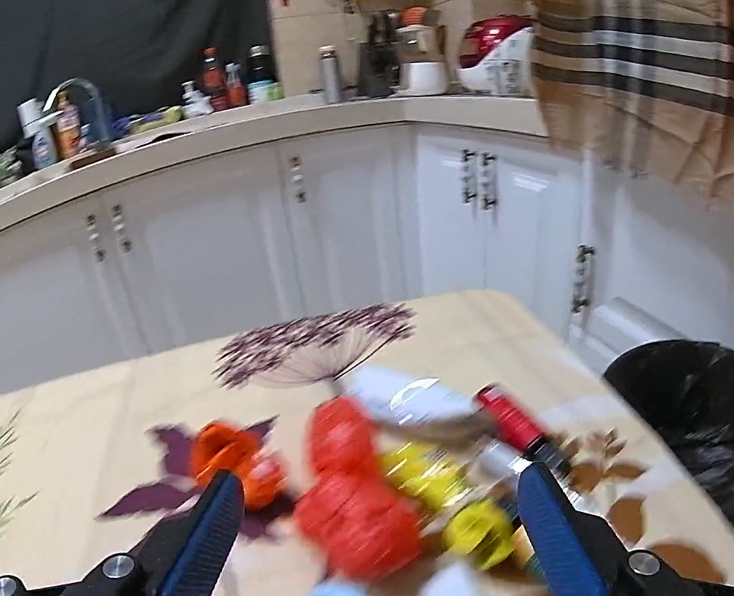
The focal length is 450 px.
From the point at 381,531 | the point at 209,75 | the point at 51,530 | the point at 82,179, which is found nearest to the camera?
the point at 381,531

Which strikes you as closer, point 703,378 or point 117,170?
point 703,378

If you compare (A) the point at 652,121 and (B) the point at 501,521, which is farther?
(A) the point at 652,121

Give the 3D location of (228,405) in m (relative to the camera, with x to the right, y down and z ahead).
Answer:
(-0.102, 0.076, 0.306)

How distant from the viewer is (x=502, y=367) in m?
0.307

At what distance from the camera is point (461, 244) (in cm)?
104.7

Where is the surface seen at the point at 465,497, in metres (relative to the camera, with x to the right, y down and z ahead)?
(0.046, 0.092, 0.189)

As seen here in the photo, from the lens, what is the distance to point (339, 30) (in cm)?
142.6

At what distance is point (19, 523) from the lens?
206mm

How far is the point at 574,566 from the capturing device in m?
0.070

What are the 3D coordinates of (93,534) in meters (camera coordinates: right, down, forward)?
(-0.167, 0.135, 0.202)

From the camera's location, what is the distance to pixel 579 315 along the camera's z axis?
28.04 inches

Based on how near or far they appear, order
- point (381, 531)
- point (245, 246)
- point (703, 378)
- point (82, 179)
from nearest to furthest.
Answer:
point (381, 531) < point (703, 378) < point (82, 179) < point (245, 246)

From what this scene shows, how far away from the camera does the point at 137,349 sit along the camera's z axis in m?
1.062

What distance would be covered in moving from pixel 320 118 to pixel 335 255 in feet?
1.210

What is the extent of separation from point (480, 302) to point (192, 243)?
2.742ft

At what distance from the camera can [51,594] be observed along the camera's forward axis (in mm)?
56

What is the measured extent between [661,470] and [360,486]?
0.174 m

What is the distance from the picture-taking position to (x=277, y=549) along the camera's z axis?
0.637 ft

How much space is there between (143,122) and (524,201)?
127.2cm

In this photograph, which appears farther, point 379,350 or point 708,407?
point 708,407

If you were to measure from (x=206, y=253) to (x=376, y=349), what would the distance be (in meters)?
0.830

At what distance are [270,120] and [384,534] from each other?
38.67 inches
